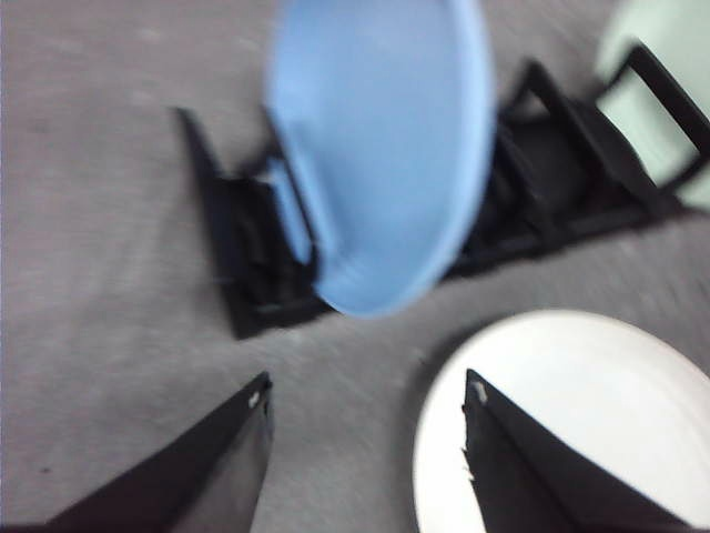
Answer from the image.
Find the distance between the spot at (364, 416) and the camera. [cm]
30.2 cm.

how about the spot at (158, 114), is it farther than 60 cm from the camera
No.

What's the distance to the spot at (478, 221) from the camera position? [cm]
34.1 cm.

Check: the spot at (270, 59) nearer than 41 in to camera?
Yes.

